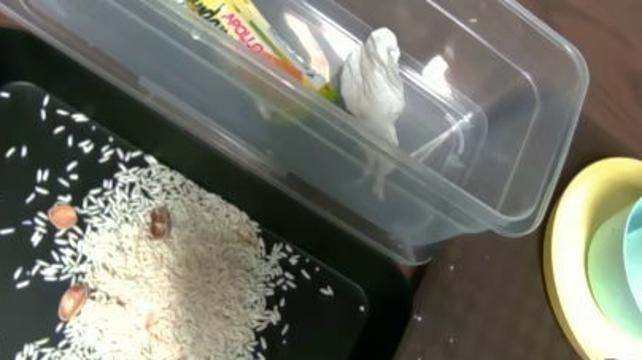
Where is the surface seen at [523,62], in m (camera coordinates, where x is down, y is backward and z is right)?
(-0.073, -0.322, 0.127)

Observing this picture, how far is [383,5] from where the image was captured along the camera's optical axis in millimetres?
348

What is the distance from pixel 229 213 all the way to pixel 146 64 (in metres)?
0.10

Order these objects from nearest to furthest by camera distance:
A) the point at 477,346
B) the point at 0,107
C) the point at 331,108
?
the point at 331,108 → the point at 0,107 → the point at 477,346

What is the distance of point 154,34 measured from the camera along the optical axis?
26.2cm

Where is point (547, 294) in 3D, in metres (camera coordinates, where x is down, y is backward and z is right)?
(0.083, -0.362, 0.164)

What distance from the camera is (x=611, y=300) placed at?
0.35 m

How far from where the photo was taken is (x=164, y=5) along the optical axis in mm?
230

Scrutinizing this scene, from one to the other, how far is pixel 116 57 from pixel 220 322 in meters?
0.17

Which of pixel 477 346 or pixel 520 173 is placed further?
pixel 477 346

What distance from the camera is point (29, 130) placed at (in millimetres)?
289

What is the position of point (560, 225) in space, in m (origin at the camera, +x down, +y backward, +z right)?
(0.034, -0.373, 0.177)

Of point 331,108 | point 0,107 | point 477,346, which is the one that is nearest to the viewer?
point 331,108

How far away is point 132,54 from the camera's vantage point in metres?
0.30

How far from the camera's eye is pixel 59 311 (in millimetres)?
265

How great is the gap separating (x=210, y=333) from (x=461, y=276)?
0.558 ft

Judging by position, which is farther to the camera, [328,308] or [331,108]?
[328,308]

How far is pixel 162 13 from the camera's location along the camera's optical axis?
0.768 ft

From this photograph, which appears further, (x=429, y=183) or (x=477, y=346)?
(x=477, y=346)

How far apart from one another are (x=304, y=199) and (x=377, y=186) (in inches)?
2.22

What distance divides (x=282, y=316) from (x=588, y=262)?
23.4 centimetres

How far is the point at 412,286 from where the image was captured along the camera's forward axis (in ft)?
1.08

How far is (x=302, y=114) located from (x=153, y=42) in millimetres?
90
